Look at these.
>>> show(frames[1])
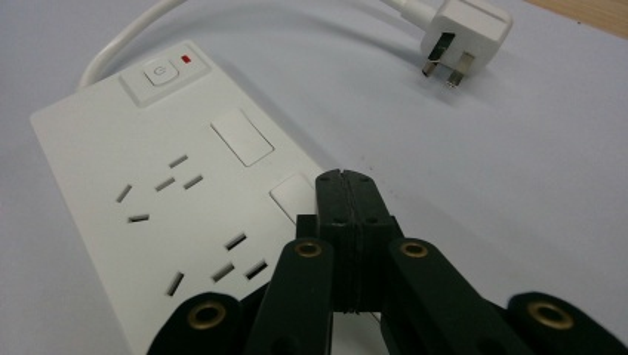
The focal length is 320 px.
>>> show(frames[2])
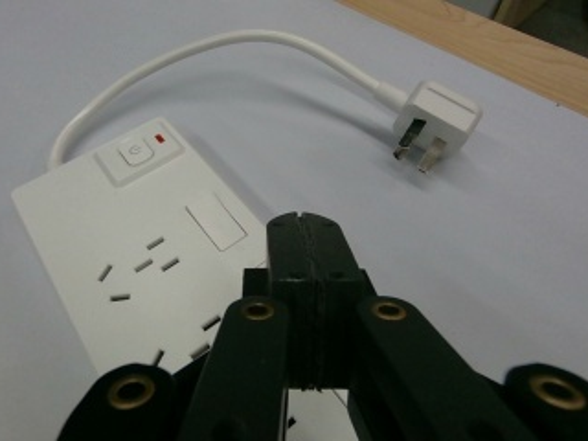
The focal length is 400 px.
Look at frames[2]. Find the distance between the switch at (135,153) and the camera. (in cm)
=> 19.1
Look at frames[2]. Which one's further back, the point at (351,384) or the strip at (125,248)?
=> strip at (125,248)
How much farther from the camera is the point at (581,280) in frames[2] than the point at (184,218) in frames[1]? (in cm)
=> 7.3
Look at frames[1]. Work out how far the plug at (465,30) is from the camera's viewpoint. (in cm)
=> 15.5
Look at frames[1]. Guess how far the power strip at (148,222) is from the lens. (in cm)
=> 11.6
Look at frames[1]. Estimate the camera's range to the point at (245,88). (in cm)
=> 18.5
